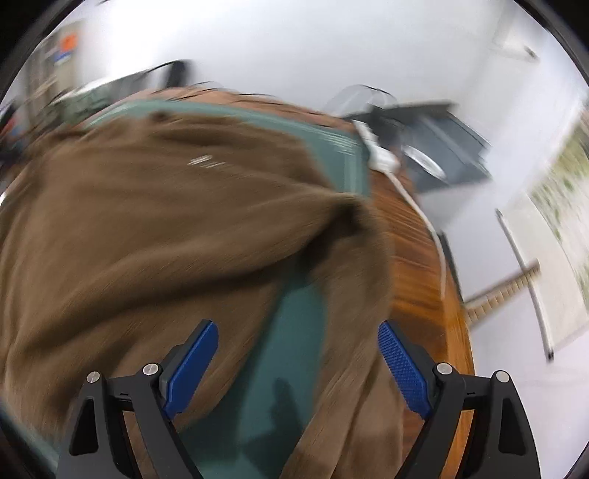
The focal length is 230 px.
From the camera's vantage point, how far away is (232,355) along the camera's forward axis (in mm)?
167

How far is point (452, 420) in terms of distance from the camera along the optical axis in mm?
42

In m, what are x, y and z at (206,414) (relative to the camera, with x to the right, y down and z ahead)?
(-0.070, 0.121, 0.137)

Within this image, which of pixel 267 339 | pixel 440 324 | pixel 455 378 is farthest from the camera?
pixel 440 324

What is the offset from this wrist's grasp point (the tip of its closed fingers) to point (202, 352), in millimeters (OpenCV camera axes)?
(-43, 6, -40)

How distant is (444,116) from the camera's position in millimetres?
1482

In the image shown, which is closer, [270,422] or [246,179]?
[270,422]

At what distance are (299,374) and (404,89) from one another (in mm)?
2212

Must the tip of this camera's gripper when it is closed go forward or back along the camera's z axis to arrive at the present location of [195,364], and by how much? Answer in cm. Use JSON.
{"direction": "back", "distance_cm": 4.8}

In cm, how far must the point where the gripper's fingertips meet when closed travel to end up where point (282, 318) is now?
8.0

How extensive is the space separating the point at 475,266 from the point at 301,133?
1.15m

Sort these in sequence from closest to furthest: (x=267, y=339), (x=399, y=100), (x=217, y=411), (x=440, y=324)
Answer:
(x=217, y=411) → (x=267, y=339) → (x=440, y=324) → (x=399, y=100)

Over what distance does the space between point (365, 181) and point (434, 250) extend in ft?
0.62

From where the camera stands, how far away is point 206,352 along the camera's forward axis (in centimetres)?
9.4

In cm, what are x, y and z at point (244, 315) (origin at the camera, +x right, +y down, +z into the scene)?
(-4.5, 5.0, 19.1)

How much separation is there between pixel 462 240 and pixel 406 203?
1.04 metres

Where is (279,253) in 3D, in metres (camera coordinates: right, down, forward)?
(-0.016, -0.005, 0.219)

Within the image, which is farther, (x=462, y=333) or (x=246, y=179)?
(x=462, y=333)

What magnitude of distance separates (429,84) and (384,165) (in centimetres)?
183.5

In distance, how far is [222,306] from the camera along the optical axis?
0.19m

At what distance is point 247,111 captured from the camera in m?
0.52

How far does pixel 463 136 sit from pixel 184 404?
6.482 feet

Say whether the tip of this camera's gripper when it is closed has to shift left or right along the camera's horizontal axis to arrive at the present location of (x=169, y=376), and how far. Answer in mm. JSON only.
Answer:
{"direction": "left", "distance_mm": 46}

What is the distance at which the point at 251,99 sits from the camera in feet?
2.02

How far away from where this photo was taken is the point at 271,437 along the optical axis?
13.9 cm

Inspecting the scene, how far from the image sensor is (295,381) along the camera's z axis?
0.17 meters
